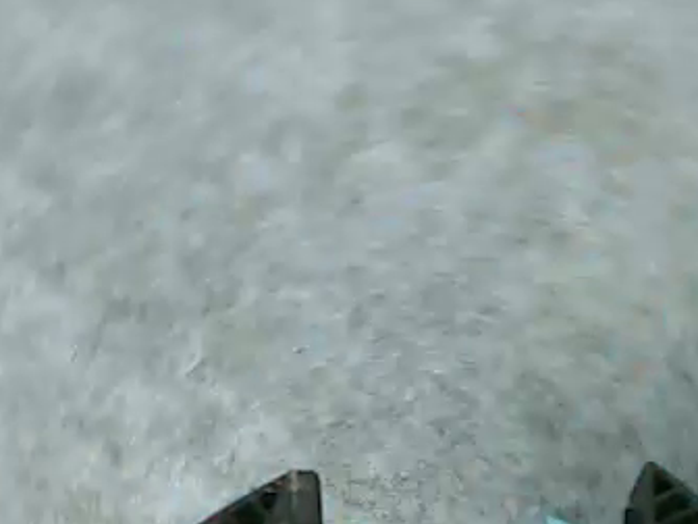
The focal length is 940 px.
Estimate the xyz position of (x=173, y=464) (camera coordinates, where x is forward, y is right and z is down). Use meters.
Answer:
(0.201, -0.037, 0.043)

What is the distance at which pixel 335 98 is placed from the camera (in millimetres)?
201

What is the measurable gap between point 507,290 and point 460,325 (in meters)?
0.013

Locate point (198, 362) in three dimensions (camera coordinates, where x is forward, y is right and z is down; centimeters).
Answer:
(20.2, -3.2, 2.1)

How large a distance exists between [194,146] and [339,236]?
36 millimetres

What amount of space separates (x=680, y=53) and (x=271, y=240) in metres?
0.095

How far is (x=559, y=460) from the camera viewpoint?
0.202 meters

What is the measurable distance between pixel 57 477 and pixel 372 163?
3.70 inches

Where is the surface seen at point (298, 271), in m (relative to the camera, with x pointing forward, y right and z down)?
(0.201, -0.011, 0.002)

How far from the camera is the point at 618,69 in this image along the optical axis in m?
0.202

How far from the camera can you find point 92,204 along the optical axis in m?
0.203

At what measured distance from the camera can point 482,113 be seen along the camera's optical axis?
0.201 metres

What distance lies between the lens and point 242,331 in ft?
0.663

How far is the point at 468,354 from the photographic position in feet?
0.660

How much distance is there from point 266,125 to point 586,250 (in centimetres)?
7.3

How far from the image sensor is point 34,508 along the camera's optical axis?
0.659ft

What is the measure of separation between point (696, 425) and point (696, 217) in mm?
45

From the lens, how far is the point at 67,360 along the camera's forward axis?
202mm
